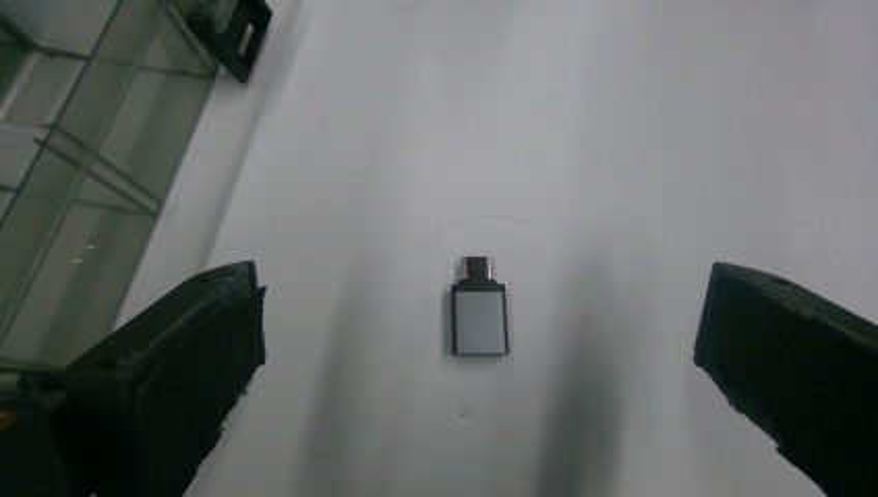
Please report the distance between the lens and the small dark adapter. In cm, please. No need to be exact. Digits only.
12
